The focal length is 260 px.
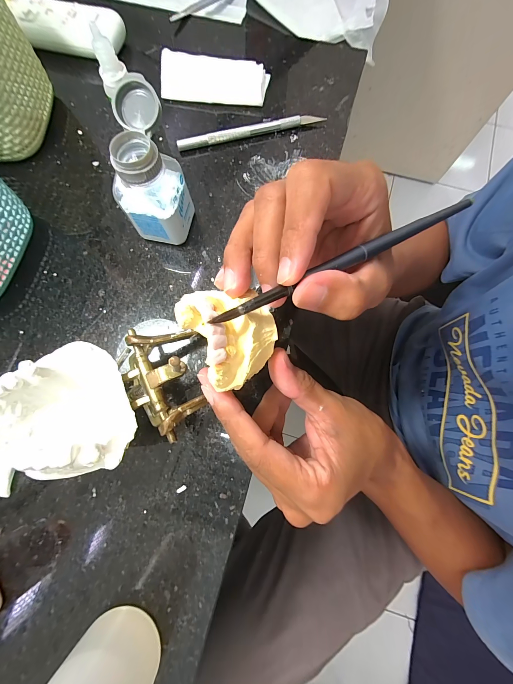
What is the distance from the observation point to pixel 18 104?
208mm

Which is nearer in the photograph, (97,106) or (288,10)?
(97,106)

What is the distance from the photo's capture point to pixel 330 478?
135mm

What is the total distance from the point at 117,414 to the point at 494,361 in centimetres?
29.3

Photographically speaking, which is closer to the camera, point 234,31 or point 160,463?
point 160,463

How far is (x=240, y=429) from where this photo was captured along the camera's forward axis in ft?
0.437

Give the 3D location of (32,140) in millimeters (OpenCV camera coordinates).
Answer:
(-197, -177, 227)

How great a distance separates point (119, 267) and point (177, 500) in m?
0.184

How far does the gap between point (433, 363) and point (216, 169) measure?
32.6 cm

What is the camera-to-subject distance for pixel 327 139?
243mm

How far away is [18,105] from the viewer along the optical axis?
20.8cm

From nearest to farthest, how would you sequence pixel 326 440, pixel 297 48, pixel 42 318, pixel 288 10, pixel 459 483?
pixel 326 440 < pixel 42 318 < pixel 459 483 < pixel 297 48 < pixel 288 10

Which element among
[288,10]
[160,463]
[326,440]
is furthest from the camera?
[288,10]

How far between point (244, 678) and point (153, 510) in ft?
0.702

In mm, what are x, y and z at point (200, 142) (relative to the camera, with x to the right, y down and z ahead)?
(-51, -182, 236)

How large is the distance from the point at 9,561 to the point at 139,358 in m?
0.156

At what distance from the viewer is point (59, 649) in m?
0.156

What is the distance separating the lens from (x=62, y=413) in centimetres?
14.0

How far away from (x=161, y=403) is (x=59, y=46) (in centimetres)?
37.2

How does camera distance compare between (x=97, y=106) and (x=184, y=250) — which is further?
(x=97, y=106)

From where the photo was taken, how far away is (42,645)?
0.157 metres

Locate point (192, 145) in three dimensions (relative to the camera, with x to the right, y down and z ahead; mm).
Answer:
(-59, -180, 236)

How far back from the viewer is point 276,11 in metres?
0.308
